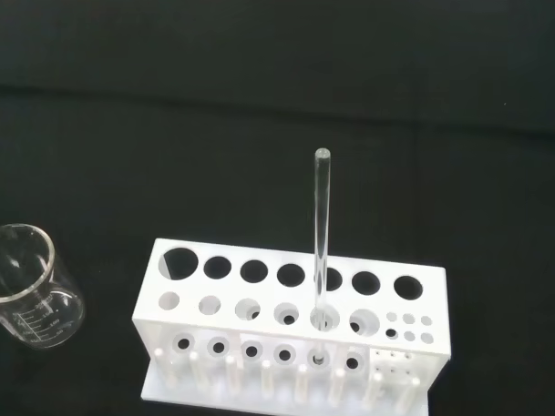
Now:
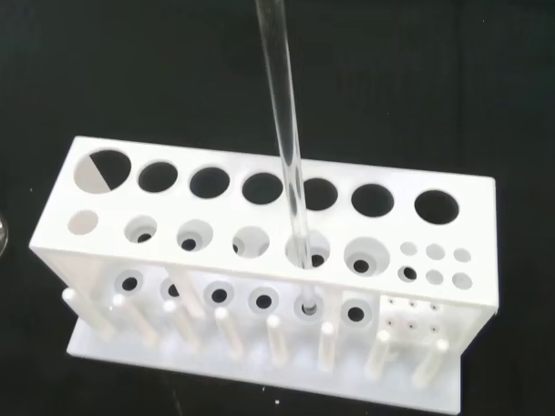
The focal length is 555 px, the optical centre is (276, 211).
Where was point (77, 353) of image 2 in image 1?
[149, 398]
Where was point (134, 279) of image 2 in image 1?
[187, 340]
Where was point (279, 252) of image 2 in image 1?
[306, 320]
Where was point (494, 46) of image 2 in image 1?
[442, 160]
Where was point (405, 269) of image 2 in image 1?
[388, 330]
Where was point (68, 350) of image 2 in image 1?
[142, 396]
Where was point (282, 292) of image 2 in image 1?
[298, 348]
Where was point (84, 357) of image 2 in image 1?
[155, 400]
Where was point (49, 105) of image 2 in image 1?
[108, 205]
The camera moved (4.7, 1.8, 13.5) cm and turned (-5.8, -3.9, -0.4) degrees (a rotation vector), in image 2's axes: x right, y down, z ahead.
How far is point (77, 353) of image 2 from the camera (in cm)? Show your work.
Same point in image 1: (149, 398)
Lens distortion: small
Without the rotation = (149, 398) rotated by (5.8, 3.9, 0.4) degrees = (190, 335)
Disparity in x = 190 - 77 = 113 px
Pixels from centre = 190 - 276 = -86 px
Depth = (focal length * move right - pixels from centre * move ahead) / disparity = (555 * 4.7 - (-86) * 13.5) / 113 = (2608.5 - (-1161)) / 113 = 3769.5 / 113 = 33.4 cm
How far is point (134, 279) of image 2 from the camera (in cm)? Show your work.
Same point in image 1: (187, 340)
Lens distortion: small
Without the rotation = (187, 340) rotated by (5.8, 3.9, 0.4) degrees = (226, 281)
Disparity in x = 226 - 134 = 92 px
Pixels from centre = 226 - 276 = -50 px
Depth = (focal length * move right - pixels from centre * move ahead) / disparity = (555 * 4.7 - (-50) * 13.5) / 92 = (2608.5 - (-675)) / 92 = 3283.5 / 92 = 35.7 cm
